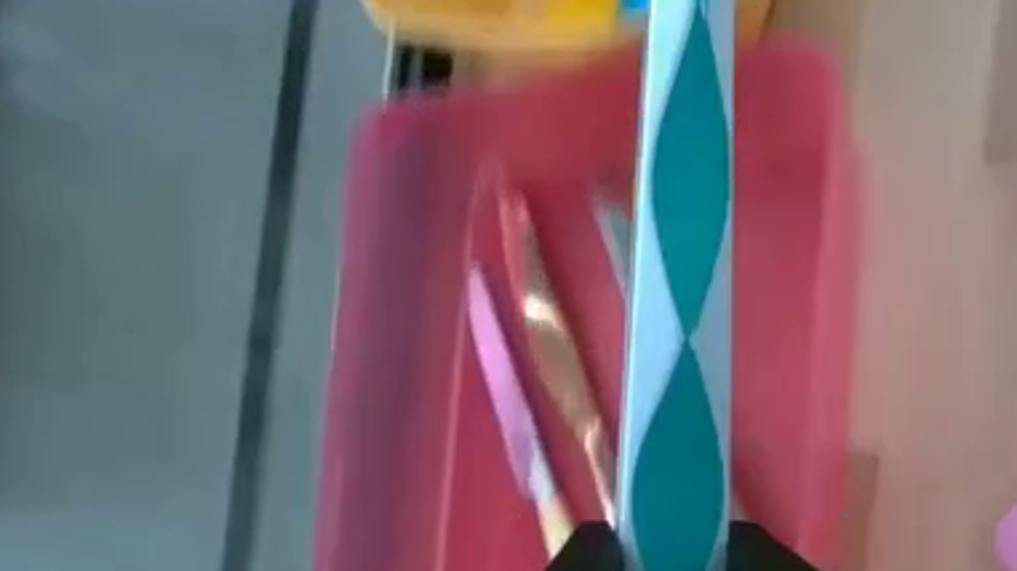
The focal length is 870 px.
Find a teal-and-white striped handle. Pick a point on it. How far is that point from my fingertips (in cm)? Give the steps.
Where the fingertips would meet: pixel (672, 562), depth ≈ 11.0 cm
Teal-and-white striped handle: pixel (676, 324), depth ≈ 10.0 cm
Forward = object depth - fingertip depth = 10.0 - 11.0 = -1.0 cm
Right of the fingertips ≈ 0.0 cm
Down from the fingertips ≈ -2.9 cm
Straight-line distance = sqrt(forward^2 + right^2 + down^2) = sqrt((-1.0)^2 + 0.0^2 + (-2.9)^2) = 3.1 cm
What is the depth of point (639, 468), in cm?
9.7
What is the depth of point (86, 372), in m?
2.048
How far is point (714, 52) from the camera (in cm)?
11.0
